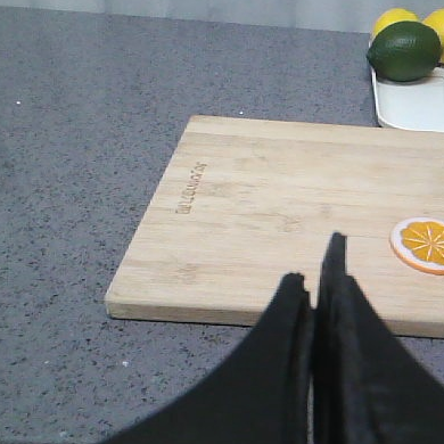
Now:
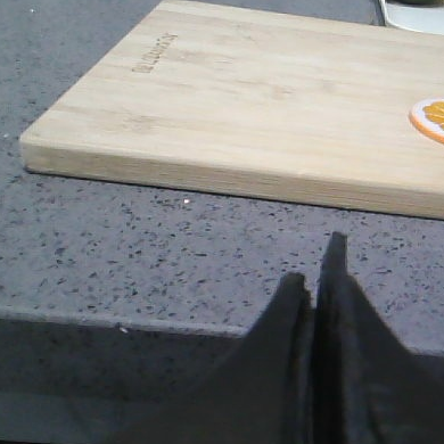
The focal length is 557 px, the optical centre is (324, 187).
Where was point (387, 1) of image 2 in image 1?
[380, 83]
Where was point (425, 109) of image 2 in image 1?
[402, 233]
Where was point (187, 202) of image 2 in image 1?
[225, 336]
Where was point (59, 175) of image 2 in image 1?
[133, 319]
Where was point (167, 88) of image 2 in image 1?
[204, 229]
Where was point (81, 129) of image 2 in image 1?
[146, 283]
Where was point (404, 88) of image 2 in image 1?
[387, 205]
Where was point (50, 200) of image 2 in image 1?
[130, 344]
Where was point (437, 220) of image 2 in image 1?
[409, 337]
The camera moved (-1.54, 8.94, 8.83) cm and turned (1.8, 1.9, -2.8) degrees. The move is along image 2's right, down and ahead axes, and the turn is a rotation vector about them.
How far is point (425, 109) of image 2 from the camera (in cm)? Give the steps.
In image 1: (402, 233)
Lens distortion: small
With the camera's turn undone = (402, 233) rotated by (-1.8, -1.9, 2.8) degrees = (381, 254)
Parallax in y = 254 - 109 = 145 px
Pixels from centre = 254 - 187 = 67 px
Depth = (focal length × move down - pixels from centre × move ahead) / parallax = (557 × 8.94 - 67 × 8.83) / 145 = (4979.58 - 591.61) / 145 = 4387.97 / 145 = 30.3 cm
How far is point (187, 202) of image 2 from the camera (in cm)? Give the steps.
In image 1: (225, 336)
Lens distortion: small
With the camera's turn undone = (225, 336) rotated by (-1.8, -1.9, 2.8) degrees = (197, 350)
Parallax in y = 350 - 202 = 148 px
Pixels from centre = 350 - 187 = 163 px
Depth = (focal length × move down - pixels from centre × move ahead) / parallax = (557 × 8.94 - 163 × 8.83) / 148 = (4979.58 - 1439.29) / 148 = 3540.29 / 148 = 23.9 cm
